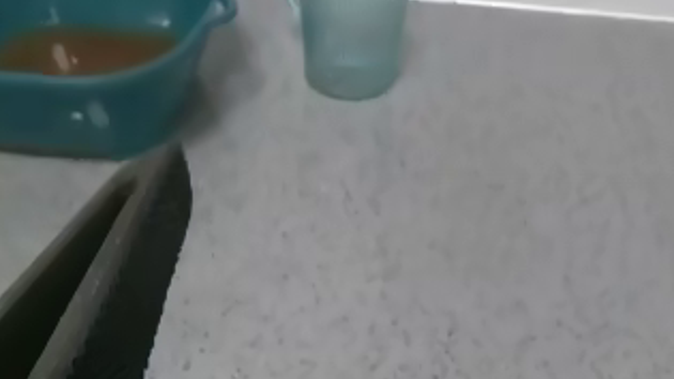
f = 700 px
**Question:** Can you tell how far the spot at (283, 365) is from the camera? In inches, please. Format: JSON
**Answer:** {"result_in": 13.6}

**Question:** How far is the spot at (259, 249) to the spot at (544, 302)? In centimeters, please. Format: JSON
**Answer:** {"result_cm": 16.6}

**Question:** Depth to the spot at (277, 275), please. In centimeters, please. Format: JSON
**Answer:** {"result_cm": 39.3}

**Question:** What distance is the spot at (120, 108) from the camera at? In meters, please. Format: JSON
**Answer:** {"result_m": 0.420}

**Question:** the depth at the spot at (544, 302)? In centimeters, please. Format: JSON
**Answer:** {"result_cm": 38.2}

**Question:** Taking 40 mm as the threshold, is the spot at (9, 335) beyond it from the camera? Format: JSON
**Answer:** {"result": true}

